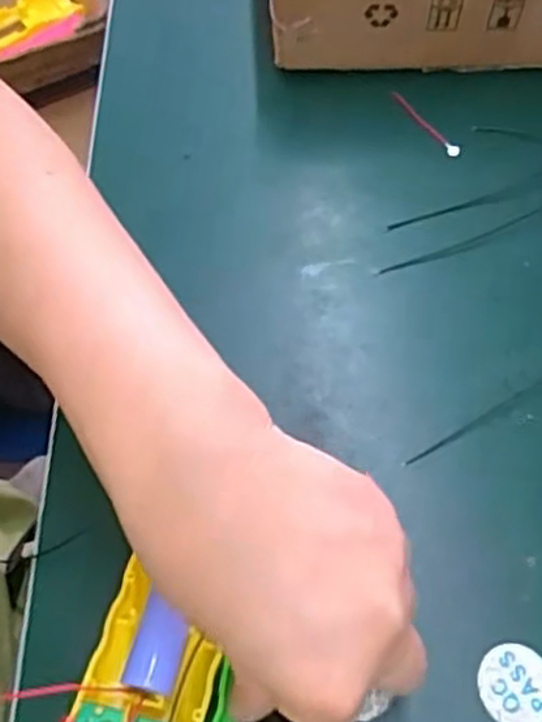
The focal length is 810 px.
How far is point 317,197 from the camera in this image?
413 mm

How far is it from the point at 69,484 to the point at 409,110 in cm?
25.9

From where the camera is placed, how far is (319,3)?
0.39 m

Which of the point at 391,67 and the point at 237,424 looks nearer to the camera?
the point at 237,424

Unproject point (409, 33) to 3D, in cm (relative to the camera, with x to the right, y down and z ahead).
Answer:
(7.4, -17.5, 41.0)

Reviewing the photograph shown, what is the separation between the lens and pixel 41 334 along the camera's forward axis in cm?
25.9

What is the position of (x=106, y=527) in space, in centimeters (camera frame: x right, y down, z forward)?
(-6.1, 6.0, 32.0)

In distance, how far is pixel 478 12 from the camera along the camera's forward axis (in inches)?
15.55

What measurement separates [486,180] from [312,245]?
99mm

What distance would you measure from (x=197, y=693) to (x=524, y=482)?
5.90 inches

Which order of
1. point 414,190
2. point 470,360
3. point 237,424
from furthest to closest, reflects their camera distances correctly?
1. point 414,190
2. point 470,360
3. point 237,424

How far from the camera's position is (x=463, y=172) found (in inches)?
16.16

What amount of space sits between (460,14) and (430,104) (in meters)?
0.05

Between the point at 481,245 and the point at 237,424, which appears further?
the point at 481,245

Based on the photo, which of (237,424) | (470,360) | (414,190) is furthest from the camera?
(414,190)

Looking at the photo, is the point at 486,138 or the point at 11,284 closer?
the point at 11,284

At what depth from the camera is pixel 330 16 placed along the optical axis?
401 mm

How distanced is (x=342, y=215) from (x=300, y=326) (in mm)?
67

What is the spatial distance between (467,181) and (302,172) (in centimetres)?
8.7

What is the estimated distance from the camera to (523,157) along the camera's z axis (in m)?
0.41

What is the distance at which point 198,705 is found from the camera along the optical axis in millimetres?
292

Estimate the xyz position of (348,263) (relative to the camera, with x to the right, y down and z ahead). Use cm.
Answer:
(3.8, -4.8, 38.9)

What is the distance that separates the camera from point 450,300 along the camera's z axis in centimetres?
38.0
